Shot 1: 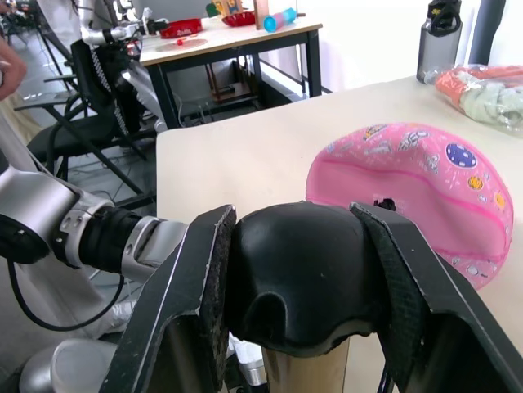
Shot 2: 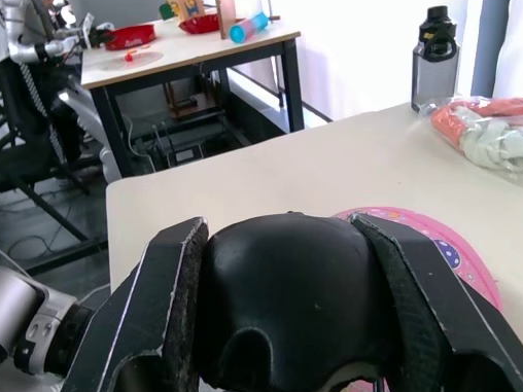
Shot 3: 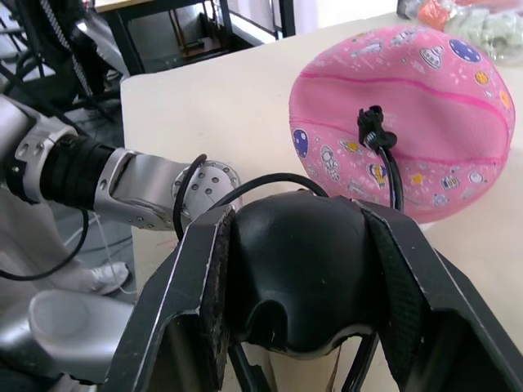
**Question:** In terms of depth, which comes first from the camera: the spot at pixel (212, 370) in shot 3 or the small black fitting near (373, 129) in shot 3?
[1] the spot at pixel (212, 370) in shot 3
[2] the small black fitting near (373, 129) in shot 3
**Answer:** [1]

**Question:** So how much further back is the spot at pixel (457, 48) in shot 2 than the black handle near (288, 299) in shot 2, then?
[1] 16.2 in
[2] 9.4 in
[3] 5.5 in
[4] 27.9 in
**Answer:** [4]

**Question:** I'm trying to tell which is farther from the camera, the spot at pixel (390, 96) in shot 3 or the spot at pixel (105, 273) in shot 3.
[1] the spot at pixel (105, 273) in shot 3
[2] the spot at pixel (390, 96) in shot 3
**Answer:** [1]

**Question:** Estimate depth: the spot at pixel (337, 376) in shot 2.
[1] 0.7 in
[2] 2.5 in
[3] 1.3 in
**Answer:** [2]

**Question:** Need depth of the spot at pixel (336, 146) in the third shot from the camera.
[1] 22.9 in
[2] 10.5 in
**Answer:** [2]

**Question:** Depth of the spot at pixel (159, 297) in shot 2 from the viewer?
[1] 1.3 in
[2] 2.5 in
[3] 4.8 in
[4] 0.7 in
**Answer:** [2]

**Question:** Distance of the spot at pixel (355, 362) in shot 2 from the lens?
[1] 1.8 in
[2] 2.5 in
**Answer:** [2]

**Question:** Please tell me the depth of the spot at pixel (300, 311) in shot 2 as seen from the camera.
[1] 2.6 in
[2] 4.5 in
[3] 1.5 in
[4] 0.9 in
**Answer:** [1]

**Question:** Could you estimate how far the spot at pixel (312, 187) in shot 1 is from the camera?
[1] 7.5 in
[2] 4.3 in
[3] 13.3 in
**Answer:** [3]

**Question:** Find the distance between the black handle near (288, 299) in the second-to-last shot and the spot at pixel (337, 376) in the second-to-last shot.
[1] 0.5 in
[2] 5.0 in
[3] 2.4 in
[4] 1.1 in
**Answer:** [1]

